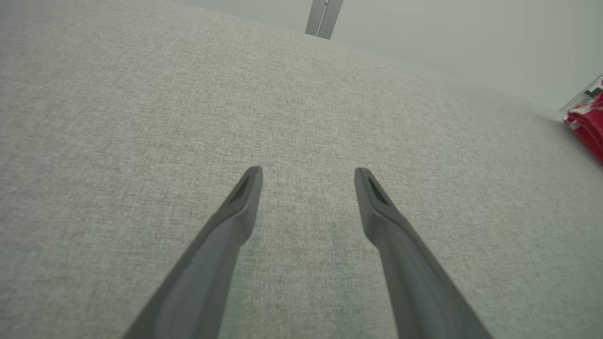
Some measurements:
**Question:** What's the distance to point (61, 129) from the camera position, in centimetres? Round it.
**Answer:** 13

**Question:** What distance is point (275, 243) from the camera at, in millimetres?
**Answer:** 120

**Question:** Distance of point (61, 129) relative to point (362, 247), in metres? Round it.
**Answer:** 0.19

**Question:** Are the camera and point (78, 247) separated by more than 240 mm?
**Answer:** No.

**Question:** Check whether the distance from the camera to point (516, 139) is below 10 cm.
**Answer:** No.

